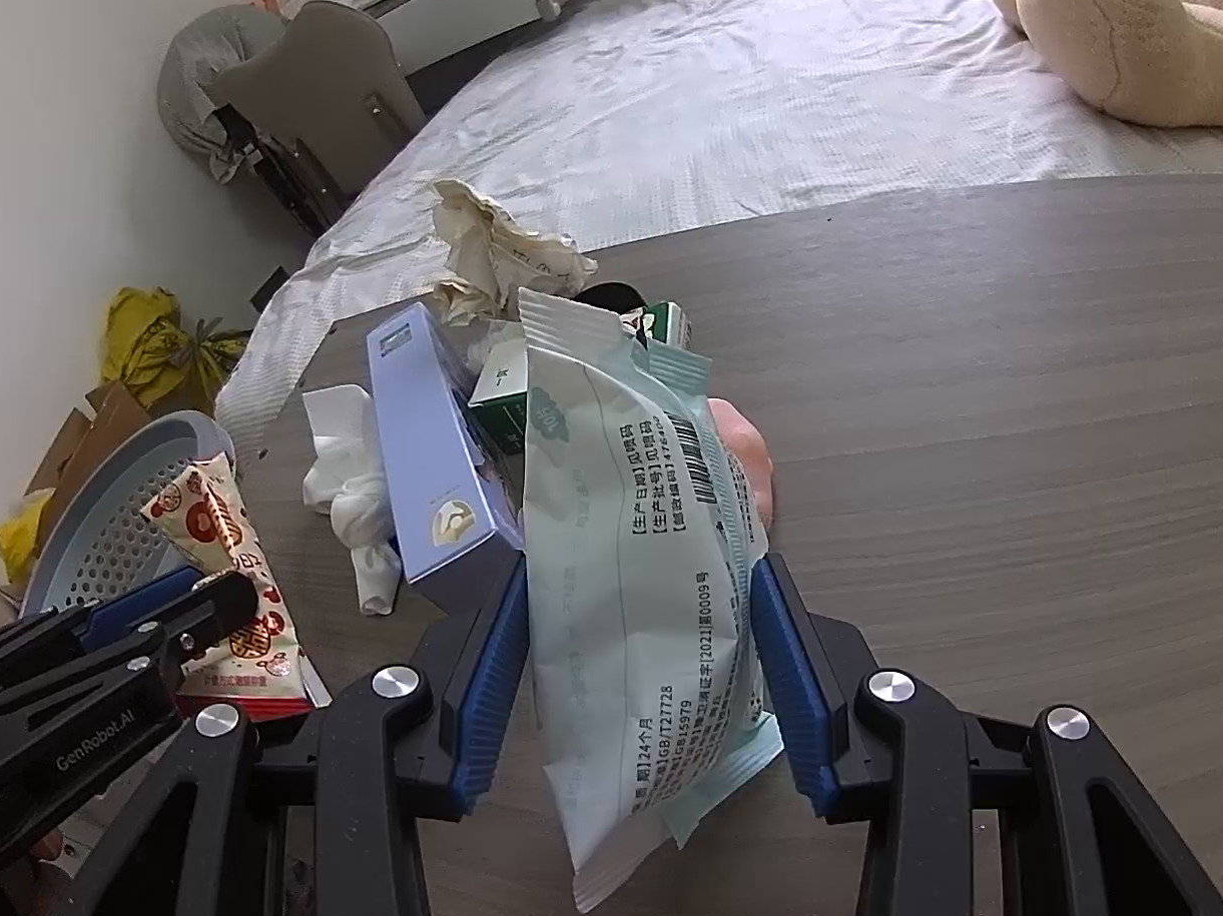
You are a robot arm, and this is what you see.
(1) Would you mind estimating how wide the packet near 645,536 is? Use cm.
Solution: 3.9 cm.
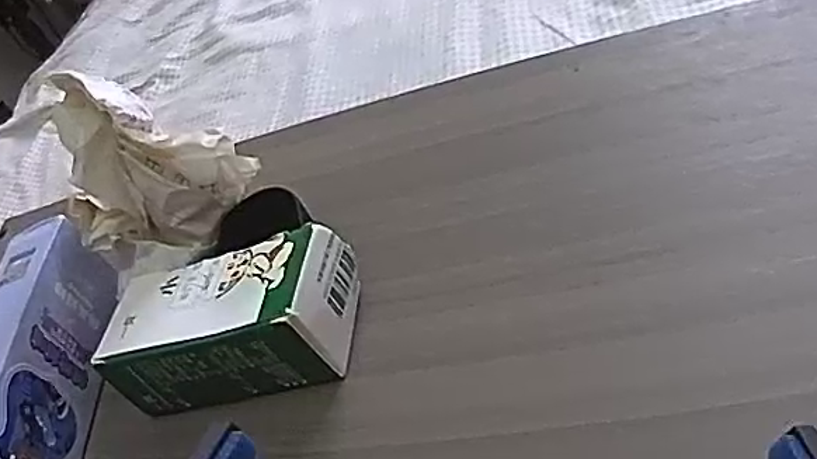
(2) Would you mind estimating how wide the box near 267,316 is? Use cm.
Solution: 4.3 cm.
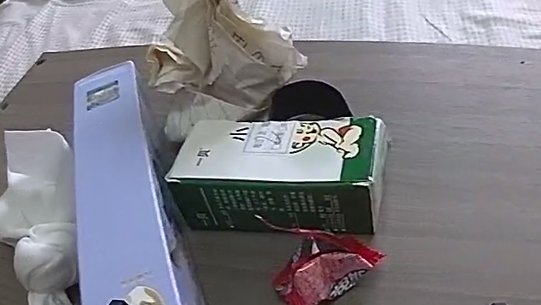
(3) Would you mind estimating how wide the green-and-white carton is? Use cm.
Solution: 4.2 cm.
